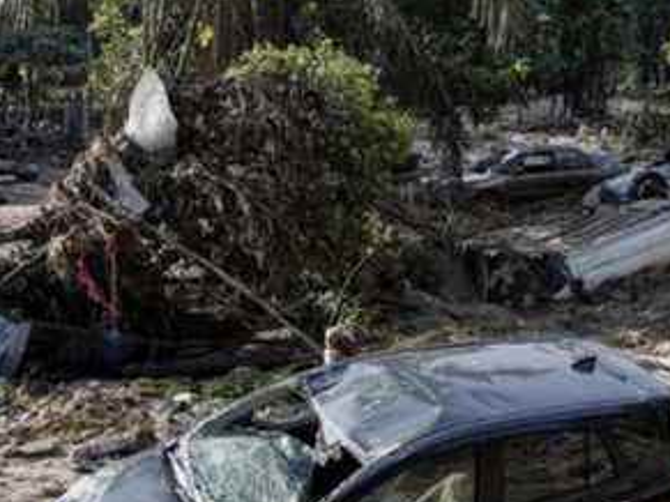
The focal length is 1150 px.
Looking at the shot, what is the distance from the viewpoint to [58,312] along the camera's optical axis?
1181 cm

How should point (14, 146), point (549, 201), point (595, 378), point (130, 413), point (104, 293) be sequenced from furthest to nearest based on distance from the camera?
1. point (14, 146)
2. point (549, 201)
3. point (104, 293)
4. point (130, 413)
5. point (595, 378)

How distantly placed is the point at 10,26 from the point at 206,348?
203 inches

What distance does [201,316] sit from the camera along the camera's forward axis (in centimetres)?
1195

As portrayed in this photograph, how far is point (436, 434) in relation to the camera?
5.23m

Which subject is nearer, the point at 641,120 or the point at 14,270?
the point at 14,270

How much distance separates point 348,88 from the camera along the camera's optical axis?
39.8 feet

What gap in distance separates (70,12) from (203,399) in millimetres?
31220

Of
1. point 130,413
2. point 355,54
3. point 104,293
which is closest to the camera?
point 130,413

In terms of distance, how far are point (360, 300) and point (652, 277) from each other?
4312mm

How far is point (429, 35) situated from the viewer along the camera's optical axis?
23.4 m

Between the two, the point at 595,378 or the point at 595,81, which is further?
the point at 595,81

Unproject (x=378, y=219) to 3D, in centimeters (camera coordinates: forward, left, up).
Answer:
(1341, -52, 36)

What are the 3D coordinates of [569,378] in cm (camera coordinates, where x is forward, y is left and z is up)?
(579, -119, -66)

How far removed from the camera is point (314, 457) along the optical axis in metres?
5.50

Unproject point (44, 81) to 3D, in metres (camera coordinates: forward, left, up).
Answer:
(36.82, 8.62, 5.16)

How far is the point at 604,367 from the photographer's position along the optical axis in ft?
19.7

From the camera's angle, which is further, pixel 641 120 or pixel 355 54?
pixel 641 120

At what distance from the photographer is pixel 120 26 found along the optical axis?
60.1ft

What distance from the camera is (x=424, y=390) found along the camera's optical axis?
565 cm

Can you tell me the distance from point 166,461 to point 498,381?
5.59 feet

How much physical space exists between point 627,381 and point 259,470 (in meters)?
1.89

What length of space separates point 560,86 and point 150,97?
28002mm
